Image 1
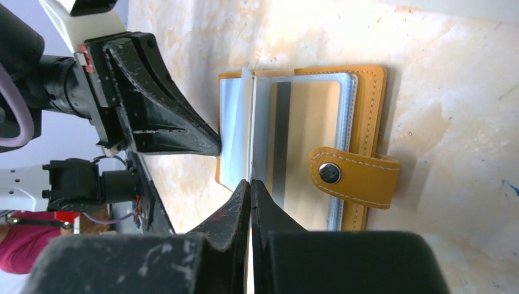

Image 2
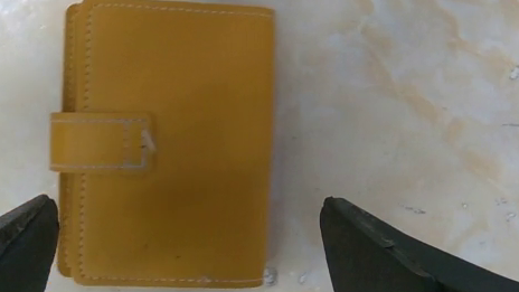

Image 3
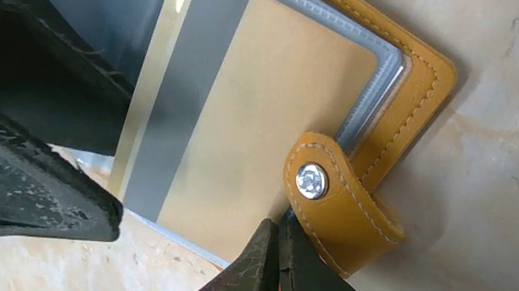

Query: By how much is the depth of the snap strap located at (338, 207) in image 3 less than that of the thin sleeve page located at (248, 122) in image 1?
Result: 58mm
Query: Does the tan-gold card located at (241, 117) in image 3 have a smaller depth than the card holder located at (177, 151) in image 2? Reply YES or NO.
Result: YES
